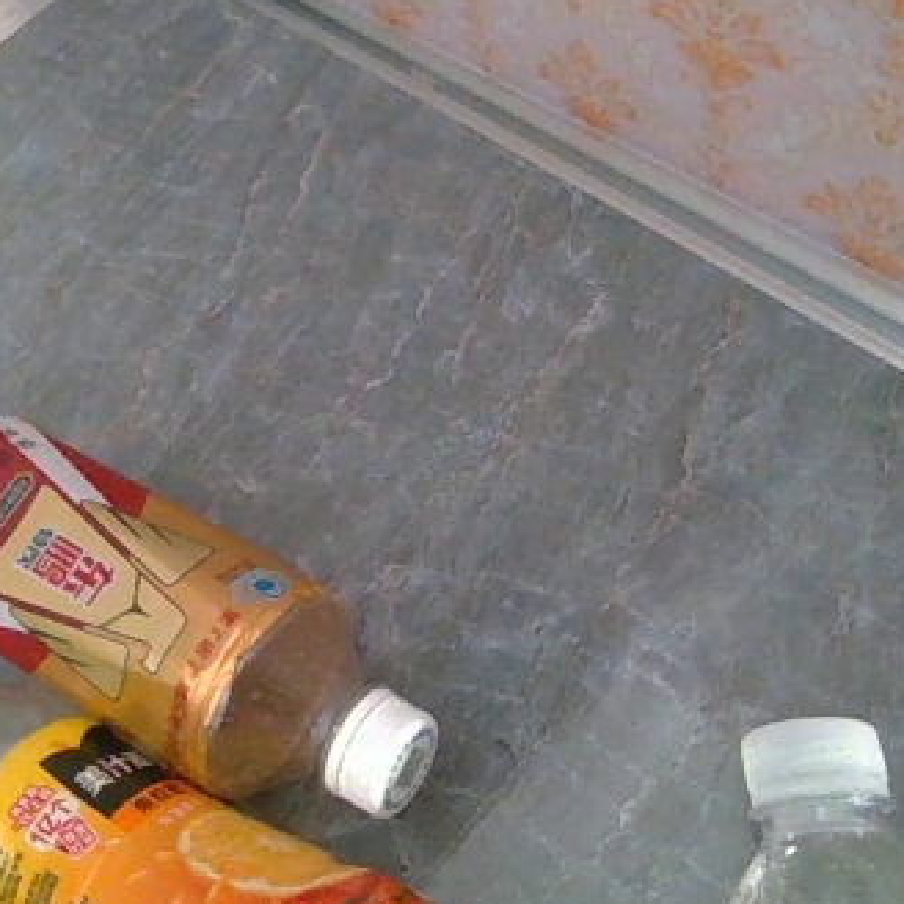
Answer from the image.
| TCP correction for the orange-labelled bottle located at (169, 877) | 2.2 in left / 5.4 in down |
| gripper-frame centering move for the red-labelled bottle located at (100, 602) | 3.3 in left / 4.0 in down |
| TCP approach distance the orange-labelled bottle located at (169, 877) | 4.6 in |
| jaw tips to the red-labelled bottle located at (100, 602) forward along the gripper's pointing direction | 7.0 in |
